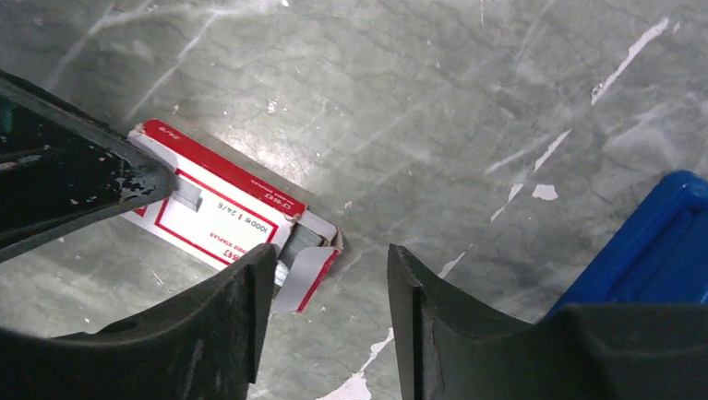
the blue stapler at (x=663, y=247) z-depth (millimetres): 135
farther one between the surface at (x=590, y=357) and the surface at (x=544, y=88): surface at (x=544, y=88)
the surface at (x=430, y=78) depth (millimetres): 139
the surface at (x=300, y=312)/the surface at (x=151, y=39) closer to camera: surface at (x=151, y=39)
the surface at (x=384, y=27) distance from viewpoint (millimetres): 135
